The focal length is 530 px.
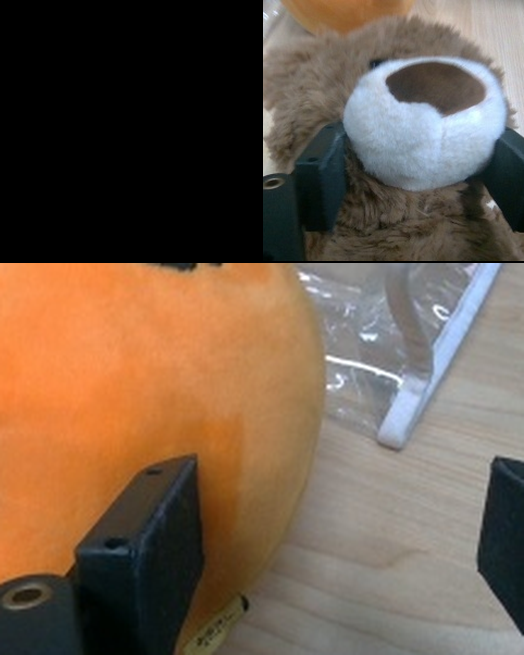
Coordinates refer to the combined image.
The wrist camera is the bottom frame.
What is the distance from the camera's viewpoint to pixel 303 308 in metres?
0.14

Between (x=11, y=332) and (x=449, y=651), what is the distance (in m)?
0.14

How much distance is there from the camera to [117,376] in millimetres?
103

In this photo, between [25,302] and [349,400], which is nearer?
[25,302]

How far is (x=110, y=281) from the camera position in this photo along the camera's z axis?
0.11 metres

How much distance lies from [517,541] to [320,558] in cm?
9.6

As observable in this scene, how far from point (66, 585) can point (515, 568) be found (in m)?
0.07

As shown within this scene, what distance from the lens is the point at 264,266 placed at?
0.13 m

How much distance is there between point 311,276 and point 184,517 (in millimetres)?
247

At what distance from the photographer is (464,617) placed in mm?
162

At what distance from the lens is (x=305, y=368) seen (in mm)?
132

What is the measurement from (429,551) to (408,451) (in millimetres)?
47

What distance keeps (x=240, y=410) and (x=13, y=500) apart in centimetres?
4.8

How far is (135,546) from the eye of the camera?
6.7 cm

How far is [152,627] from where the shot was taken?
7.0 centimetres

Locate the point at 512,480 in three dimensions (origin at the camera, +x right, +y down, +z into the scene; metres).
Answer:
(0.043, 0.004, 0.089)

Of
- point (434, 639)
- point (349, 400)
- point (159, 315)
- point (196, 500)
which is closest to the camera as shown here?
point (196, 500)

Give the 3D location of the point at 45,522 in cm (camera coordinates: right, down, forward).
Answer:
(-3.8, 1.1, 9.4)

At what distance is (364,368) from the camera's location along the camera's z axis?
24.4 cm

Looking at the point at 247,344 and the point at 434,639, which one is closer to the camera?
the point at 247,344

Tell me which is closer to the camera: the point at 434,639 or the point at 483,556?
the point at 483,556

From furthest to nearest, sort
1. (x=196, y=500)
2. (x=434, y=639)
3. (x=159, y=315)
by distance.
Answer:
(x=434, y=639) > (x=159, y=315) > (x=196, y=500)

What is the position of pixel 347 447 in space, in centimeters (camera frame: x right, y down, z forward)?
(3.5, -0.5, 21.2)
